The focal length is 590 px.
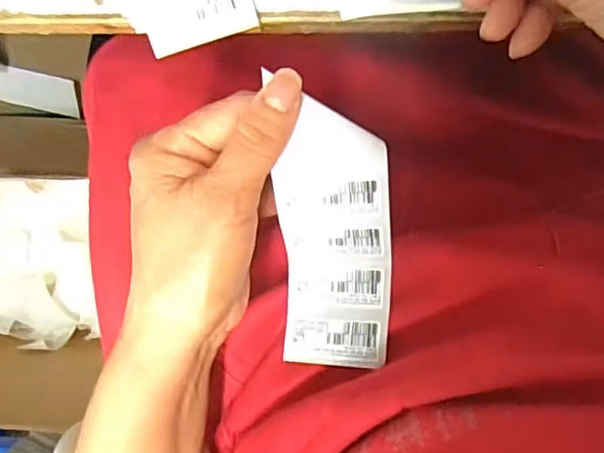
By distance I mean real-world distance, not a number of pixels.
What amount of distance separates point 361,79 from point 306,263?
0.19 meters

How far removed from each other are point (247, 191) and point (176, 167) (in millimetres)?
33

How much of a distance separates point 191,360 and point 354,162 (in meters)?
0.11

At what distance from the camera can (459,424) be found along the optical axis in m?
0.23

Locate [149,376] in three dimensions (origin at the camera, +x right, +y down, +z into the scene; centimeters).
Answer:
(-6.3, 6.2, 24.8)

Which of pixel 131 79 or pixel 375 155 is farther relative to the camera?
pixel 131 79

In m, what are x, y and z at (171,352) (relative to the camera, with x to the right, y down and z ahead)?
(-0.054, 0.053, 0.249)

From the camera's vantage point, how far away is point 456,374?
0.23 metres

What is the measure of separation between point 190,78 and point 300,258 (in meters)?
0.17

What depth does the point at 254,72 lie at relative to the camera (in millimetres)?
423

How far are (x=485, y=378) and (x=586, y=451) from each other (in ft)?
0.14

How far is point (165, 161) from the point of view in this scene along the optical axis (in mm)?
247

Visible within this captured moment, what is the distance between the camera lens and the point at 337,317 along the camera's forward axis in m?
0.29

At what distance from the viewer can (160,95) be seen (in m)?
0.39

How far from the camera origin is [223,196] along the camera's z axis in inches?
9.31

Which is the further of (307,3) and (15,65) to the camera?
(15,65)

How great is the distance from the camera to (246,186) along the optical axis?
0.24 m

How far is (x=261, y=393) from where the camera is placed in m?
0.30

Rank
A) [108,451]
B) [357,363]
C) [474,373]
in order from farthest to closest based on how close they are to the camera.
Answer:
[357,363]
[108,451]
[474,373]

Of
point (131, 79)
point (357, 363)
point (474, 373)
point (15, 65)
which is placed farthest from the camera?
point (15, 65)

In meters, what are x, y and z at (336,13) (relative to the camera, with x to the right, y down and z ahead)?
(0.017, -0.103, 0.282)

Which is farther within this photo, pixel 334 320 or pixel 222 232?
pixel 334 320
